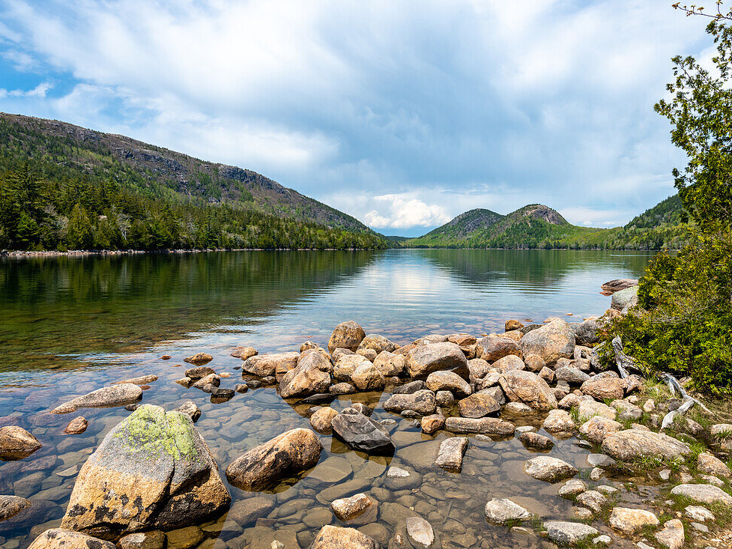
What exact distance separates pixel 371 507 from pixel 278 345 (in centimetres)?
1593

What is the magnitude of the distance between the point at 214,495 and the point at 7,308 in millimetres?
38595

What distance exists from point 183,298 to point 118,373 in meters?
25.5

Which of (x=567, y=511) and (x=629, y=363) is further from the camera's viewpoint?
(x=629, y=363)

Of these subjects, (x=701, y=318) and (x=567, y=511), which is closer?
(x=567, y=511)

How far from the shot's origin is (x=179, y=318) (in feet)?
102

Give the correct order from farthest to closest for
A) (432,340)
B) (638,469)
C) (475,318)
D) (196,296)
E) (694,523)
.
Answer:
(196,296) → (475,318) → (432,340) → (638,469) → (694,523)

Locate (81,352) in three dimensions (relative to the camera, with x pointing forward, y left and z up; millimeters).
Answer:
(21418, 16036, -4413)

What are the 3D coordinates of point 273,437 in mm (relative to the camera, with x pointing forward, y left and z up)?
(11700, 2892, -5160)

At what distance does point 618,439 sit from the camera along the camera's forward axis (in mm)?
9508

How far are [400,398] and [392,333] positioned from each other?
1258cm

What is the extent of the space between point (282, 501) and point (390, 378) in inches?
347

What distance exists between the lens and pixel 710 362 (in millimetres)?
11101

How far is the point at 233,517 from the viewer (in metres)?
8.00

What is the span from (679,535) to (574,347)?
44.8 ft

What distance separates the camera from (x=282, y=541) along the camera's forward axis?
7.24 meters

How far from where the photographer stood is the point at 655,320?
13.1m

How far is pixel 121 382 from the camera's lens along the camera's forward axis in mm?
16441

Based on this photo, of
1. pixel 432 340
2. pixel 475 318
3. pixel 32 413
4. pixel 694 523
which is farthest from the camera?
pixel 475 318

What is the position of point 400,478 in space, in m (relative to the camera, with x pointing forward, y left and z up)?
(9.18, -0.89, -5.16)

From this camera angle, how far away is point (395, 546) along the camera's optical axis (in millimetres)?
6959

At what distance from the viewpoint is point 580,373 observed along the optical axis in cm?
1514

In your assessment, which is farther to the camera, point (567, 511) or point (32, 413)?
point (32, 413)
